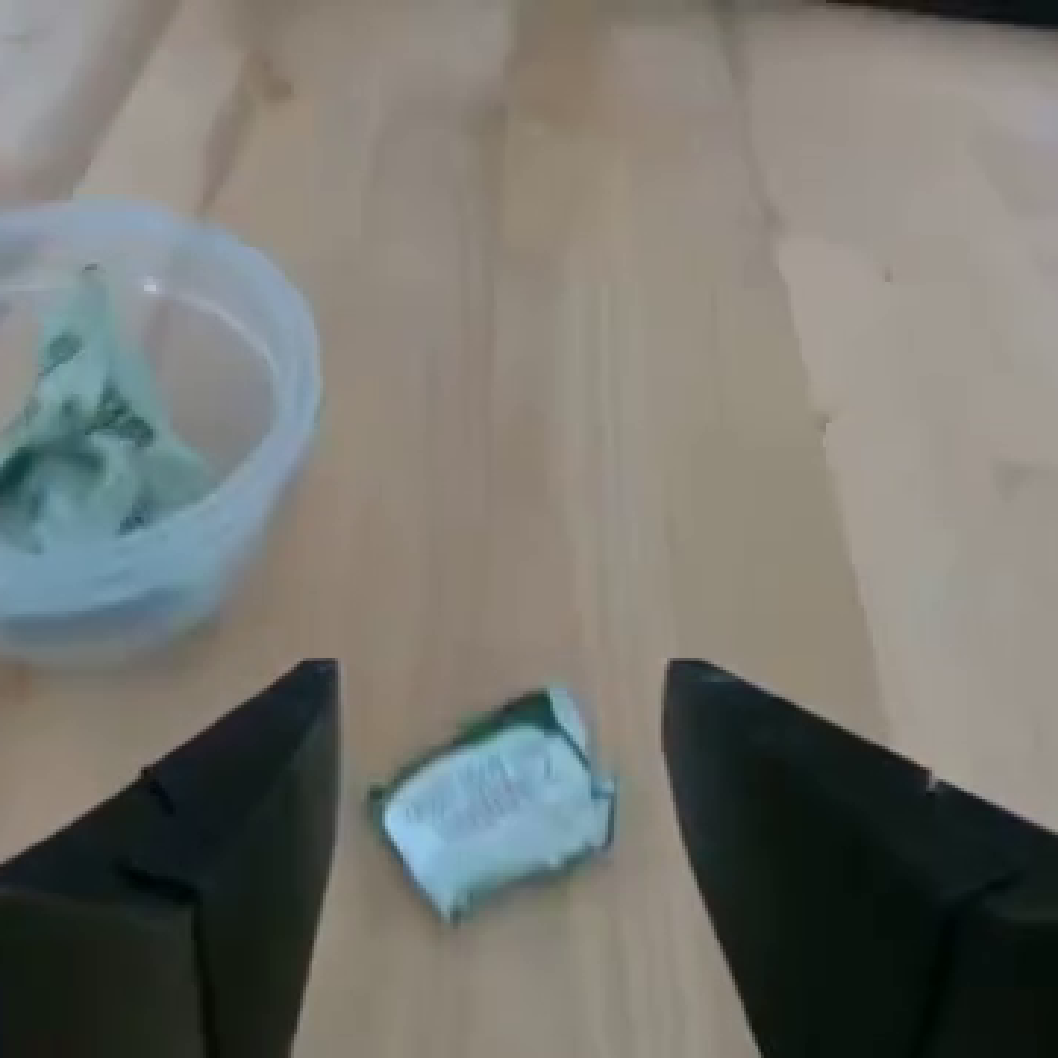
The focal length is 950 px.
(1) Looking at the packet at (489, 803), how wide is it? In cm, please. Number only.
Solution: 3.1
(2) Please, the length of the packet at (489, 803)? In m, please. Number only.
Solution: 0.044
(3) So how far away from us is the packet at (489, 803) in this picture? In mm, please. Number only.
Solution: 185
